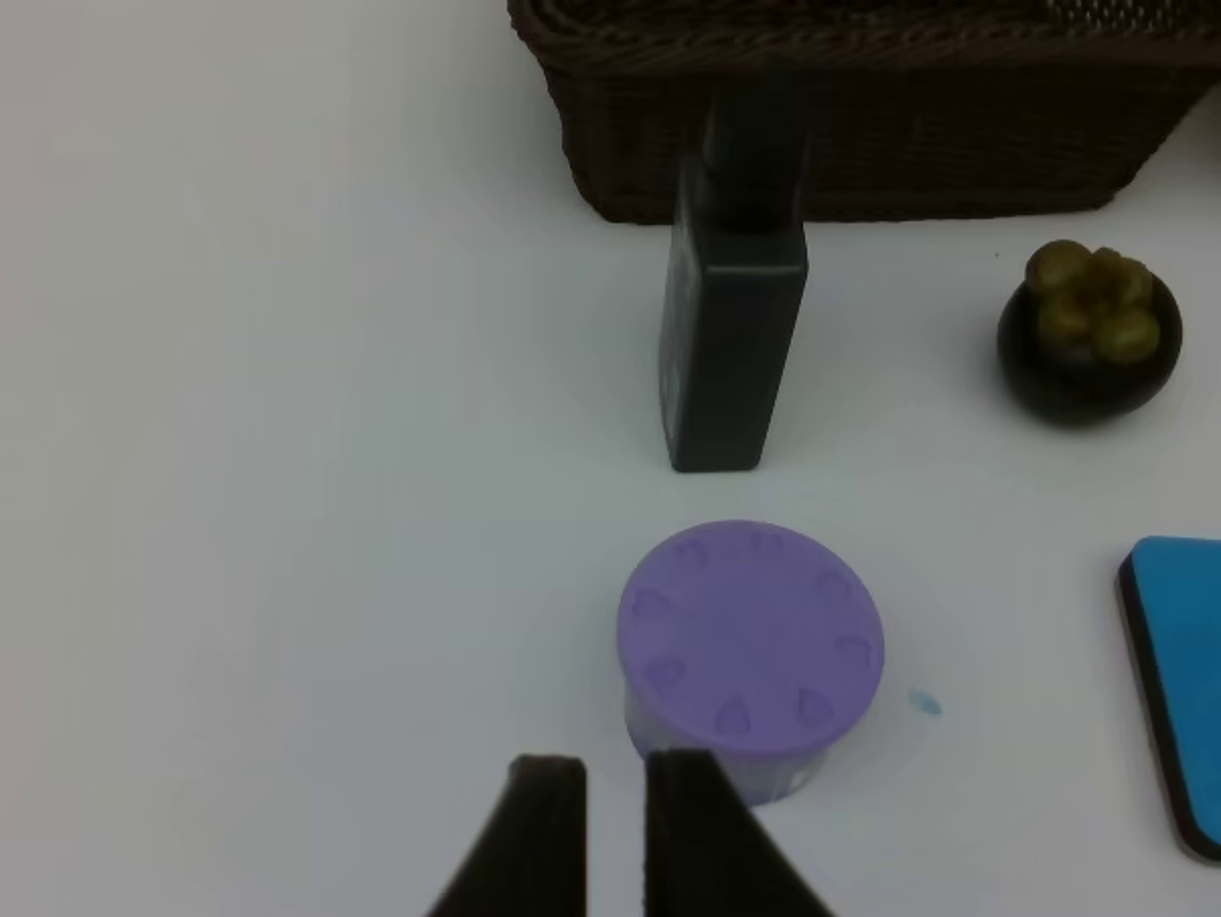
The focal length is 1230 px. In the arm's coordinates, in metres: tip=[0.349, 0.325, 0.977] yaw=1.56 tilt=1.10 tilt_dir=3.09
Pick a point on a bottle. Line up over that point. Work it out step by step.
Bottle: at (737, 278)
Going straight down, the gripper lands: below the image
Offset right in the image ~ 0.055 m
Offset up in the image ~ 0.229 m
Image right, in the arm's axes = (cos(yaw), sin(yaw)) = (cos(1.56), sin(1.56)) = (0.011, 1.000)
Image up, in the arm's axes = (-sin(yaw), cos(yaw)) = (-1.000, 0.011)
Move = offset right * image right + offset up * image up = 0.055 * (0.011, 1.000) + 0.229 * (-1.000, 0.011) = (-0.228, 0.058) m
Target = tip + move = (0.349, 0.325) + (-0.228, 0.058) = (0.121, 0.383) m
Distance to move = sqrt((-0.228)**2 + 0.058**2) = 0.235 m
Lined up before moving (within 0.02 m)? 0.235 >= 0.02, so no
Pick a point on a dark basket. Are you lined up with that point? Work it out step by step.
Dark basket: at (952, 106)
Going straight down, the gripper lands: below the image
Offset right in the image ~ 0.148 m
Offset up in the image ~ 0.351 m
Image right, in the arm's axes = (cos(yaw), sin(yaw)) = (cos(1.56), sin(1.56)) = (0.011, 1.000)
Image up, in the arm's axes = (-sin(yaw), cos(yaw)) = (-1.000, 0.011)
Move = offset right * image right + offset up * image up = 0.148 * (0.011, 1.000) + 0.351 * (-1.000, 0.011) = (-0.349, 0.152) m
Target = tip + move = (0.349, 0.325) + (-0.349, 0.152) = (0.000, 0.477) m
Distance to move = sqrt((-0.349)**2 + 0.152**2) = 0.381 m
Lined up (within 0.02 m)? 0.381 >= 0.02, so no
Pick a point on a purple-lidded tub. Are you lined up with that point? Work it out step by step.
Purple-lidded tub: at (749, 633)
Going straight down, the gripper lands: below the image
Offset right in the image ~ 0.060 m
Offset up in the image ~ 0.137 m
Image right, in the arm's axes = (cos(yaw), sin(yaw)) = (cos(1.56), sin(1.56)) = (0.011, 1.000)
Image up, in the arm's axes = (-sin(yaw), cos(yaw)) = (-1.000, 0.011)
Move = offset right * image right + offset up * image up = 0.060 * (0.011, 1.000) + 0.137 * (-1.000, 0.011) = (-0.136, 0.062) m
Target = tip + move = (0.349, 0.325) + (-0.136, 0.062) = (0.213, 0.387) m
Distance to move = sqrt((-0.136)**2 + 0.062**2) = 0.149 m
Lined up (within 0.02 m)? 0.149 >= 0.02, so no
